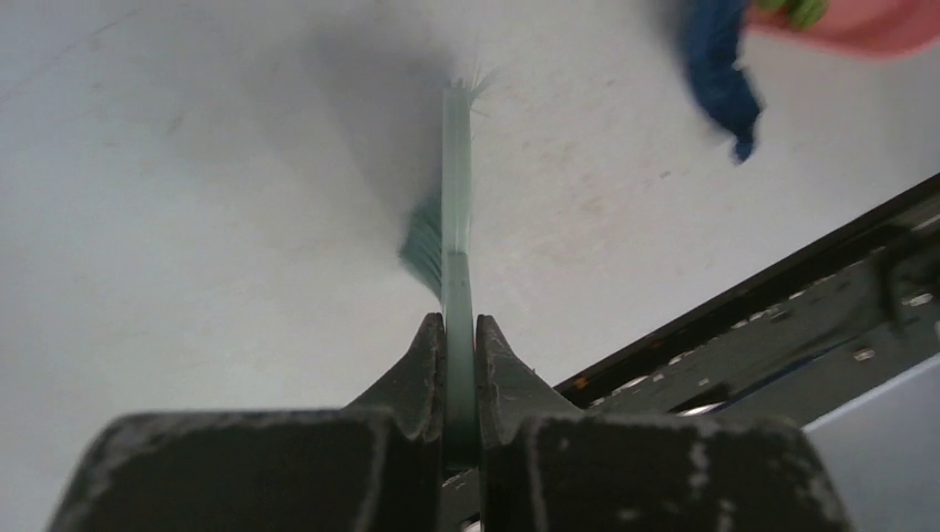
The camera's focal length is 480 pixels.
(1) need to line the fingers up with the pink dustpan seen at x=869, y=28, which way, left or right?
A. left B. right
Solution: B
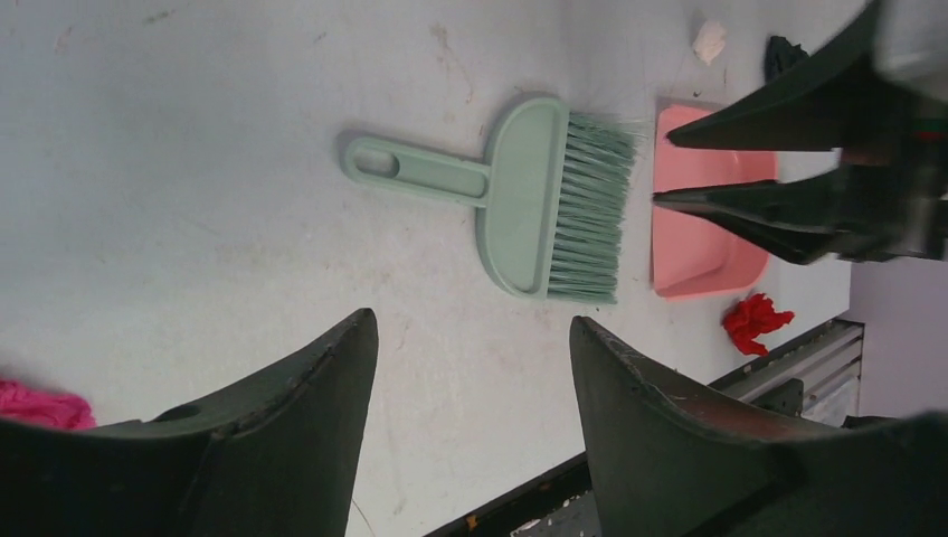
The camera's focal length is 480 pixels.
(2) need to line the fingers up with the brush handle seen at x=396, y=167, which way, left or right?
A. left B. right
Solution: A
